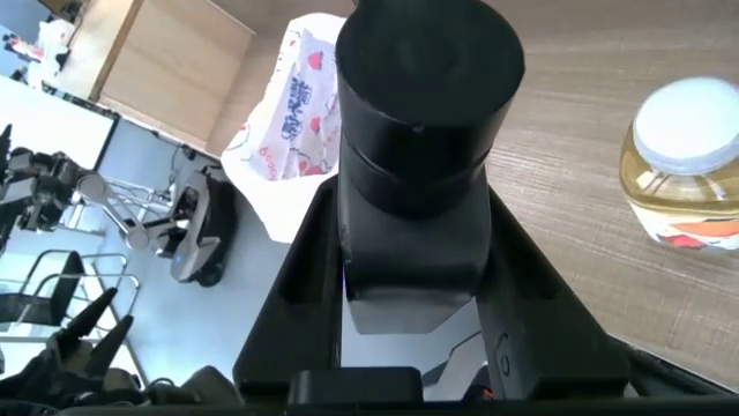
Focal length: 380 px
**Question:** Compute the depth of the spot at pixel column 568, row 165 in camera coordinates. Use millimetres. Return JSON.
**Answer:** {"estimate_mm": 362}

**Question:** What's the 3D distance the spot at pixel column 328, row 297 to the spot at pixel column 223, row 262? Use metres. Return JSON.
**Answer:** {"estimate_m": 2.347}

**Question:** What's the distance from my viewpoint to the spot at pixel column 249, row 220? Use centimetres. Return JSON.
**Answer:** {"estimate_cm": 220.6}

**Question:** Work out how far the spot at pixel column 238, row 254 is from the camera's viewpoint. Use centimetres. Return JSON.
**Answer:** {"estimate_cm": 217.4}

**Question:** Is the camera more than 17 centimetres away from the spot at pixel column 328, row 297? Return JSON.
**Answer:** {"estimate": false}

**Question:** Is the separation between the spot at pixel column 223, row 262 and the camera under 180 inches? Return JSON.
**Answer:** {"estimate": true}

